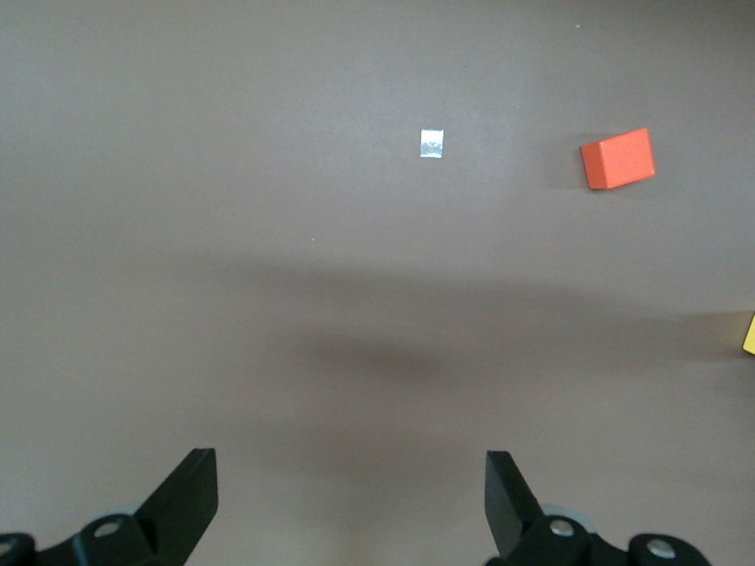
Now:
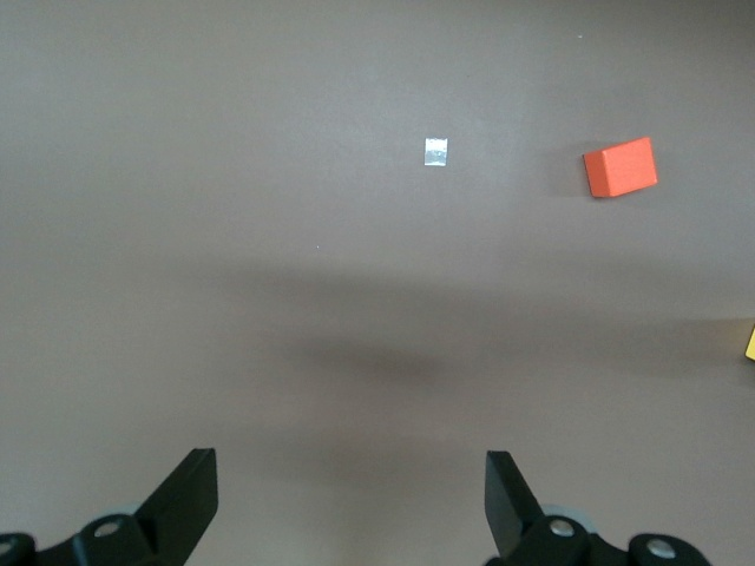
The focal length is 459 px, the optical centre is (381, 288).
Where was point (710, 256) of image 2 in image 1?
[708, 249]
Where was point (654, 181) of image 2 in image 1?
[651, 172]
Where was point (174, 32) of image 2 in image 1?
[167, 22]
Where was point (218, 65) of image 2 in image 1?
[212, 55]
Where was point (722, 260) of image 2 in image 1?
[720, 252]
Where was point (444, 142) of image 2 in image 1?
[440, 133]
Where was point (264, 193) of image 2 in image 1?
[259, 186]
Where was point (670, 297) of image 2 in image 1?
[667, 290]
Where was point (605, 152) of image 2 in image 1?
[602, 144]
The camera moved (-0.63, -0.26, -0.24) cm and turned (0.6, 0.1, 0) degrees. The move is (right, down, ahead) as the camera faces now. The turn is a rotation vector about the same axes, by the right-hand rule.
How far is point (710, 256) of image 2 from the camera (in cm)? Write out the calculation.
In image 1: (708, 249)
Lens distortion: small
With the camera's turn undone = (708, 249) rotated by (-0.6, -0.1, 0) degrees = (707, 254)
Shift in x = 707 − 710 = -3 px, too small to triangulate
Depth by eye ≈ 53.3 cm
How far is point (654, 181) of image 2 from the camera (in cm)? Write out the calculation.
In image 1: (651, 172)
Lens distortion: small
With the camera's turn undone = (651, 172) rotated by (-0.6, -0.1, 0) degrees = (649, 177)
Shift in x = 649 − 654 = -5 px, too small to triangulate
Depth by eye ≈ 47.4 cm
